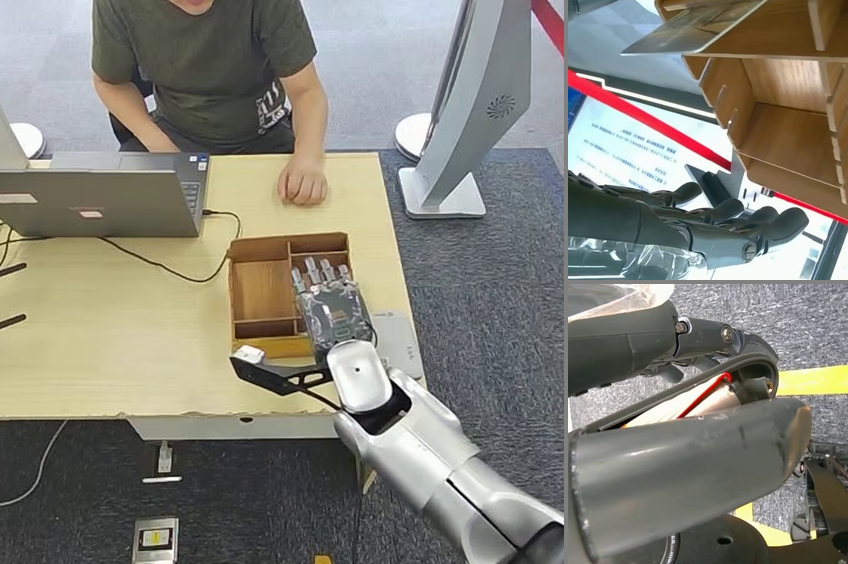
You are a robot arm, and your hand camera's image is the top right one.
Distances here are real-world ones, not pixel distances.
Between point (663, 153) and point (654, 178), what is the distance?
0.336 m

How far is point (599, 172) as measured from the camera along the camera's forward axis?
4048 mm

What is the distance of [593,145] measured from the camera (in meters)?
4.291

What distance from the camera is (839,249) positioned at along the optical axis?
275.5cm

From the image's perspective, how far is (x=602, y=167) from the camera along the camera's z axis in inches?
159.14

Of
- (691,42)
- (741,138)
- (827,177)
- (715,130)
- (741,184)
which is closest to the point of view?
(691,42)

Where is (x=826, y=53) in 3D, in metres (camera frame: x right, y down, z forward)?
(0.052, -0.037, 0.117)

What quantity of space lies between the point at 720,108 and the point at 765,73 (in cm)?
4.5

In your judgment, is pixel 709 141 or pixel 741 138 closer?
pixel 741 138

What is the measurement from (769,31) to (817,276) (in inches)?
124.06

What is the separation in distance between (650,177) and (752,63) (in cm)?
347.0

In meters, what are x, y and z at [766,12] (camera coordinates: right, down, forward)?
(0.033, -0.072, 0.155)

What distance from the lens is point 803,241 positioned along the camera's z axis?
9.875 ft

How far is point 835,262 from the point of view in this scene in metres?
2.721

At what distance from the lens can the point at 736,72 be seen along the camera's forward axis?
22.6cm

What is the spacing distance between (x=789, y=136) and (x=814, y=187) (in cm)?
4.6

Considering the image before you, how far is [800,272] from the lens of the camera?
2.923m

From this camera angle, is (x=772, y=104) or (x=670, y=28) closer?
(x=670, y=28)

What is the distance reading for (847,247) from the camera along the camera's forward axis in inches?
109.27

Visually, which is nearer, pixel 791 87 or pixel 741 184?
pixel 791 87

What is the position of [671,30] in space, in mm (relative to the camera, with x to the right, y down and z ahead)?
(-16, -51, 131)

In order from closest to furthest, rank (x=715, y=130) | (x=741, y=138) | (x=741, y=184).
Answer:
(x=741, y=138) < (x=741, y=184) < (x=715, y=130)

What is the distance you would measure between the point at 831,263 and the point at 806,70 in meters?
3.099
